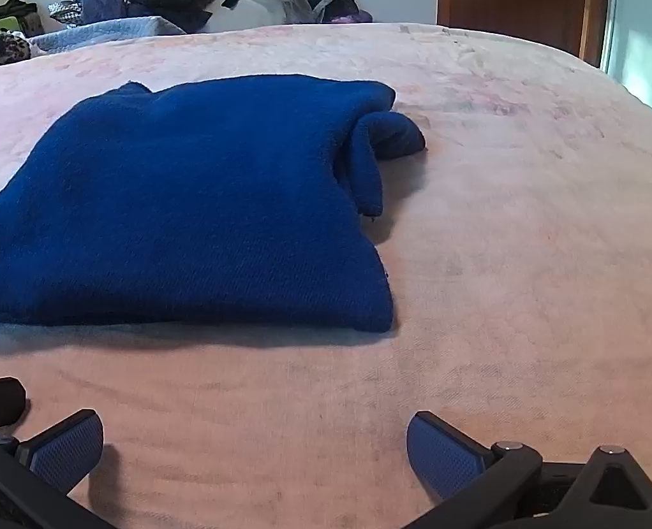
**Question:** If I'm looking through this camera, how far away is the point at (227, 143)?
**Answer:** ~0.241 m.

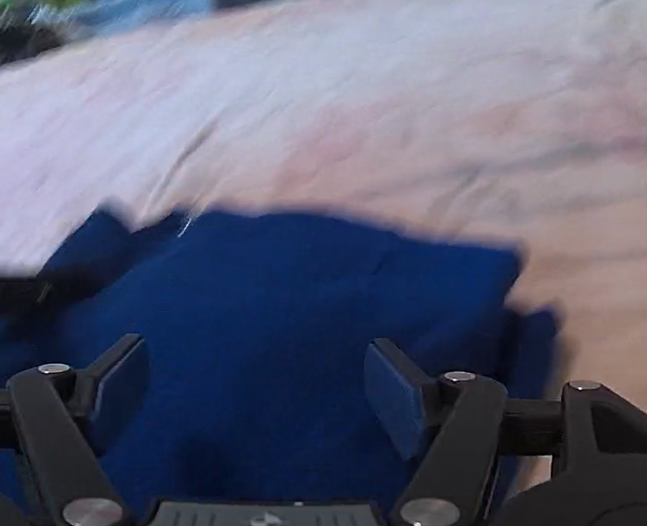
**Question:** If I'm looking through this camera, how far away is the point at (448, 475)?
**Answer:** ~0.069 m.

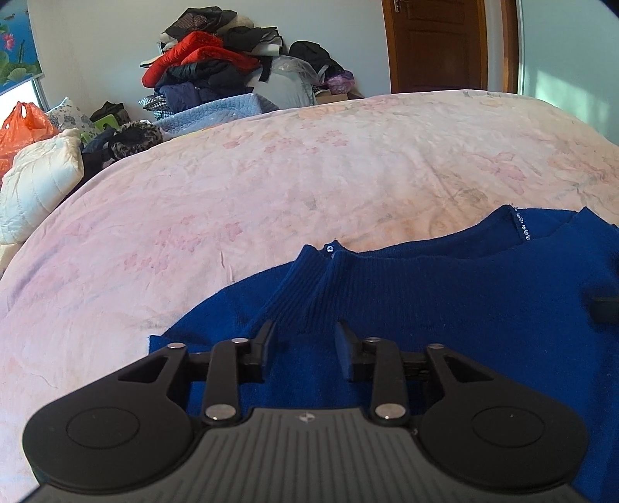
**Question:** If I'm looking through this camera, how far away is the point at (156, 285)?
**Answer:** ~0.243 m.

